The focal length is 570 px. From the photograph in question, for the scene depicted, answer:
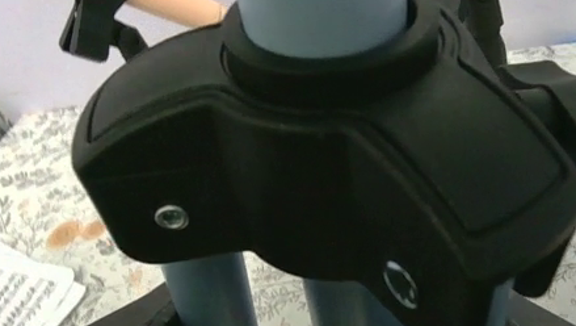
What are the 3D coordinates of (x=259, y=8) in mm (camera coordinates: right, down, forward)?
(-3, -19, 70)

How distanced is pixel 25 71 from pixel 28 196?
0.206 m

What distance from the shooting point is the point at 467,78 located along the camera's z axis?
2.83 inches

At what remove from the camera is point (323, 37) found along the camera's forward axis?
0.068m

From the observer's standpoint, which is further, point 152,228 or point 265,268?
point 265,268

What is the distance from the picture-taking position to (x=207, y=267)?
91 millimetres

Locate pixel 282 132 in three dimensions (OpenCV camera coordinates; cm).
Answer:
(-0.1, -0.4, 6.9)

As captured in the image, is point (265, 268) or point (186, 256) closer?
point (186, 256)

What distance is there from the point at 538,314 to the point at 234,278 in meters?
0.052

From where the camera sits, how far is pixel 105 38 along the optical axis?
1.482 ft

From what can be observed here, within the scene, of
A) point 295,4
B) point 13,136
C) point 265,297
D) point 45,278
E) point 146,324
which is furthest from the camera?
point 13,136

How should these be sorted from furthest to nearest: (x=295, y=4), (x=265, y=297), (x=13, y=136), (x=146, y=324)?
(x=13, y=136) > (x=265, y=297) > (x=146, y=324) > (x=295, y=4)

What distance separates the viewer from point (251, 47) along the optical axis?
7.3 cm

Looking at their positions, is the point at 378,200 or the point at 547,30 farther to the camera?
the point at 547,30

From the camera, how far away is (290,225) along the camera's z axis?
0.251ft

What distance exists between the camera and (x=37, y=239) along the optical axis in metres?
0.636

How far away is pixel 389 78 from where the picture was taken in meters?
0.069

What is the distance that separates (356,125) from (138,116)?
2.9cm

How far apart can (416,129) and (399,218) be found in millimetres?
11

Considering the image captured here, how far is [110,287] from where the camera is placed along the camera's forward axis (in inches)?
21.24

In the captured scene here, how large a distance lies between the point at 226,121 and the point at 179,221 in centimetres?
1.8

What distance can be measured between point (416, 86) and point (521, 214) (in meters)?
0.021

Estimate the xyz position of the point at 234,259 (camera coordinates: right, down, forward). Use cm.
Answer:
(-0.9, 1.6, 9.4)
